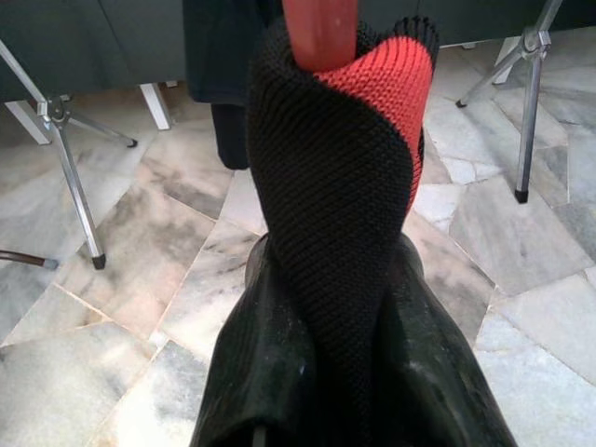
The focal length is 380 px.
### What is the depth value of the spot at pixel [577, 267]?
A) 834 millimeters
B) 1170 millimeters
A

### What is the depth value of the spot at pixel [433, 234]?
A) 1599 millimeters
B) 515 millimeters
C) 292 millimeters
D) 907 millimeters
D

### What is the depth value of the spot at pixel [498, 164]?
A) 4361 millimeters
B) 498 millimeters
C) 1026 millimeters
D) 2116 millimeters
C

